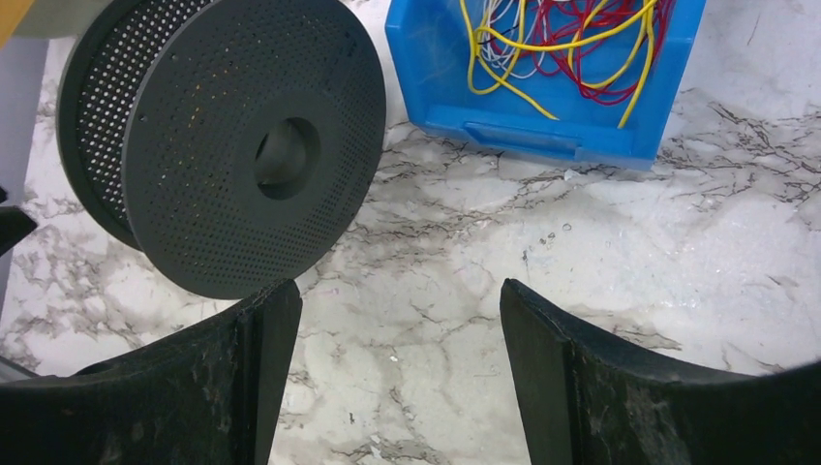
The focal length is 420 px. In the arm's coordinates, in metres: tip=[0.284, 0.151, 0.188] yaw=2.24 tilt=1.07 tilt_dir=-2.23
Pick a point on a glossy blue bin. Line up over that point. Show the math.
Glossy blue bin: at (542, 131)
Where the gripper would land: (504, 291)
Gap right in the picture: about 0.040 m
Gap up in the picture: about 0.094 m
Picture right, in the arm's axes = (cos(yaw), sin(yaw)) = (cos(2.24), sin(2.24)) = (-0.620, 0.784)
Picture up, in the arm's axes = (-sin(yaw), cos(yaw)) = (-0.784, -0.620)
Move = gap right * picture right + gap up * picture up = 0.040 * (-0.620, 0.784) + 0.094 * (-0.784, -0.620) = (-0.098, -0.027) m
Goal = tip + move = (0.284, 0.151) + (-0.098, -0.027) = (0.186, 0.124) m
Distance to move = sqrt((-0.098)^2 + (-0.027)^2) = 0.102 m
Lined up already (within 0.02 m)? 0.102 >= 0.02, so no
